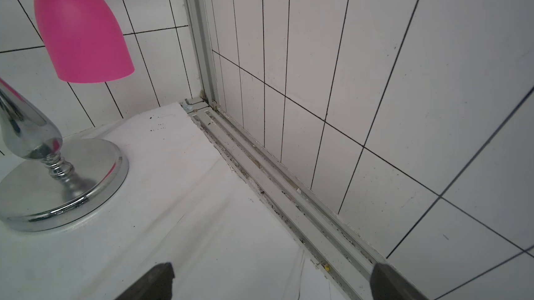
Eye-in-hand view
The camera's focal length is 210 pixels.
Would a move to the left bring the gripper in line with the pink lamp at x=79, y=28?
Yes

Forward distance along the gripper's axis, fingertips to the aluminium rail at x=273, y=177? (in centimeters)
23.7 centimeters

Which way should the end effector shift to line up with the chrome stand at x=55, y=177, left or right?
Left

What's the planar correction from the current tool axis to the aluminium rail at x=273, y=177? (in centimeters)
Left 0.2 centimeters, down 9.8 centimeters

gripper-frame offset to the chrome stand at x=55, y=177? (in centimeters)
Left 29.7 centimeters, down 6.2 centimeters, forward 17.6 centimeters

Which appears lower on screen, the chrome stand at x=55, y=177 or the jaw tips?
The jaw tips

